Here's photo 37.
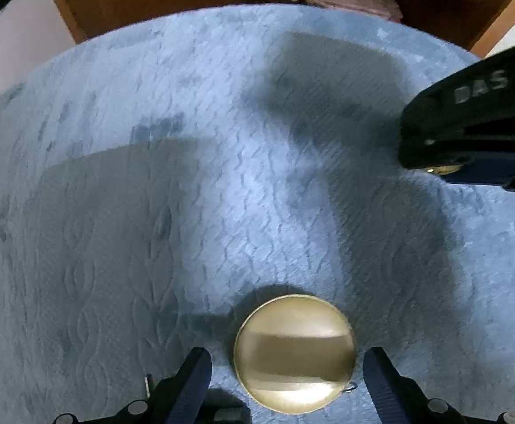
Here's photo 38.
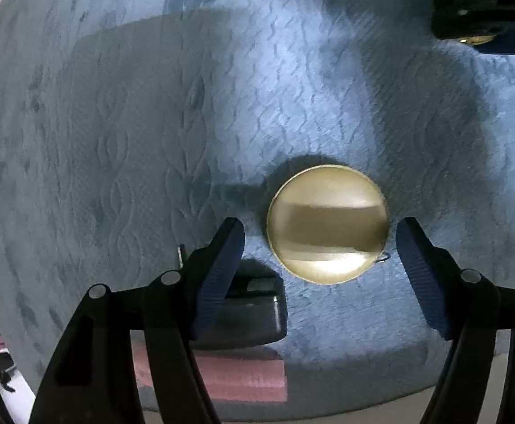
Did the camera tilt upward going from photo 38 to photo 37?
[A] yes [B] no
A
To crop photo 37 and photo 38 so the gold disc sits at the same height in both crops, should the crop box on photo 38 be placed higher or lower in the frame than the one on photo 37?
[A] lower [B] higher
B
